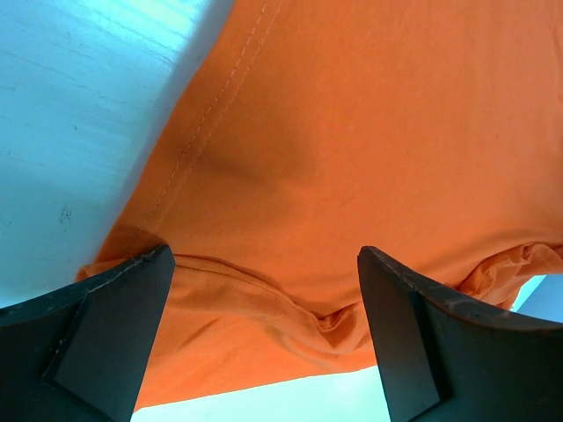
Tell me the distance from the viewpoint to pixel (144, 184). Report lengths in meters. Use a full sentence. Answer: The depth of pixel (144, 184) is 0.129 meters.
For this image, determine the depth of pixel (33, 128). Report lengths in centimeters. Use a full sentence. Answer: Pixel (33, 128) lies at roughly 10.3 centimeters from the camera.
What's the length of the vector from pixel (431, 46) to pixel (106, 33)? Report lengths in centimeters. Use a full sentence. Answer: The distance of pixel (431, 46) from pixel (106, 33) is about 15.0 centimeters.
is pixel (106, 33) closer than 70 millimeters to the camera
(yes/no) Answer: No
